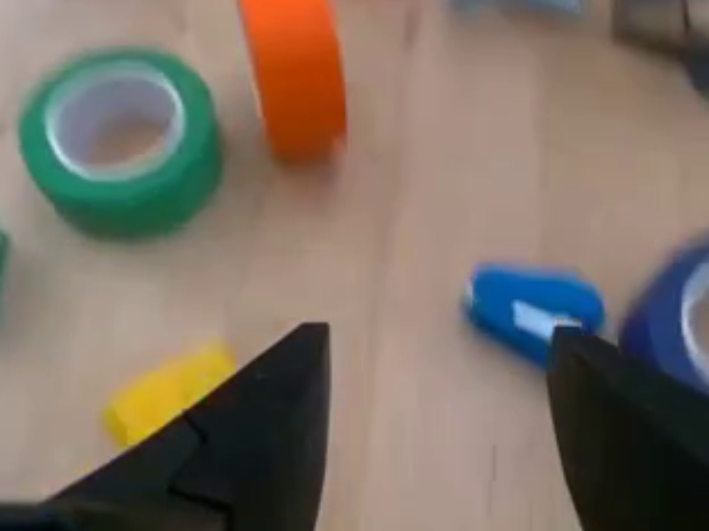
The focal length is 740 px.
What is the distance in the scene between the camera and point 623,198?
0.244m

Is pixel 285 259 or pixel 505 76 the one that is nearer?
pixel 285 259

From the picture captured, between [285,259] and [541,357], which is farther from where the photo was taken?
[285,259]

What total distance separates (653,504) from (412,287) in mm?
159

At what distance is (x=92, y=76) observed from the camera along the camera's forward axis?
0.785 feet

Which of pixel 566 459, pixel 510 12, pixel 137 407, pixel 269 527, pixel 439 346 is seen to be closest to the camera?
pixel 269 527

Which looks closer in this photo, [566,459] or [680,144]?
[566,459]

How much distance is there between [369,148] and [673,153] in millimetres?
107

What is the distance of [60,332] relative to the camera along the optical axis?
0.228 m

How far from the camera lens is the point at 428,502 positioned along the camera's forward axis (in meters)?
0.204

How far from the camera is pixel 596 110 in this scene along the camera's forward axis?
0.260 metres

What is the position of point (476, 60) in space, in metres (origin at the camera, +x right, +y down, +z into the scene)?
(0.046, -0.077, 0.271)

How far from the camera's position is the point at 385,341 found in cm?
22.4

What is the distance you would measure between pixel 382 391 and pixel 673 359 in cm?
8.1

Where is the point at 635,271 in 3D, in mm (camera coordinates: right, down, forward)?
(90, 2, 233)

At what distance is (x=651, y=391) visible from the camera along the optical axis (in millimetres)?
80

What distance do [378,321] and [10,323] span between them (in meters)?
0.112

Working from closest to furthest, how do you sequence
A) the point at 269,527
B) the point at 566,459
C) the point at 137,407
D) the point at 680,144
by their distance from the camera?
the point at 269,527 → the point at 566,459 → the point at 137,407 → the point at 680,144

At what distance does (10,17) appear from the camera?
284 mm

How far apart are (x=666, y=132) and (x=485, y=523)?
0.492ft

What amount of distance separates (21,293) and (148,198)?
5.2cm

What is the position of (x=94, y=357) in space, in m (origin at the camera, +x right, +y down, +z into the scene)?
(-0.078, 0.027, 0.224)

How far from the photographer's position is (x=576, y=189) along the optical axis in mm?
246
